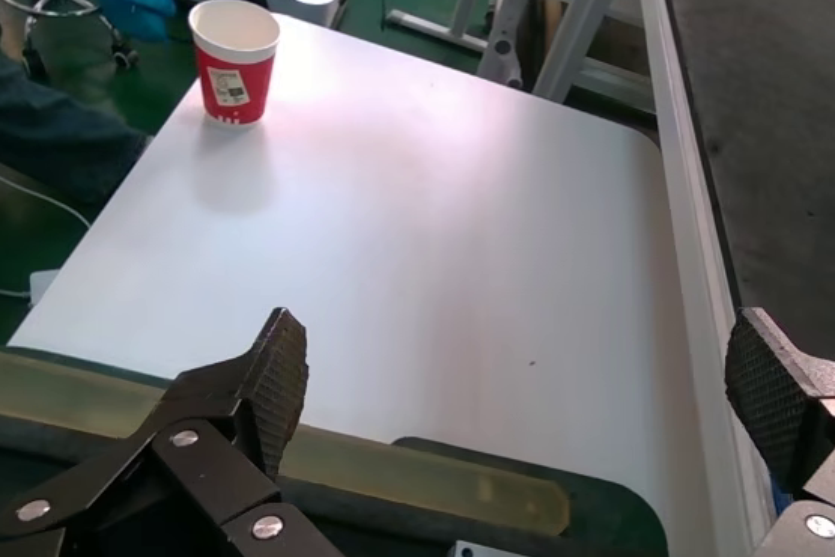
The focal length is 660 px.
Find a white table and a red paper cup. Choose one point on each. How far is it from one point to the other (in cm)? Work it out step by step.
White table: at (431, 252), depth ≈ 68.9 cm
Red paper cup: at (236, 57), depth ≈ 64.1 cm
Offset across the image ≈ 26.6 cm
Depth offset = 68.9 - 64.1 = 4.8 cm
Straight-line distance = √(offset across the image² + depth offset²) = √(26.6² + 4.8²) = 27.0 cm
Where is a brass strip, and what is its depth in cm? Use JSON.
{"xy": [348, 468], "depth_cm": 45.9}
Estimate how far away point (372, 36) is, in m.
2.328
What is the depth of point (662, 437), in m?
0.616
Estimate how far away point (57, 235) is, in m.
1.603
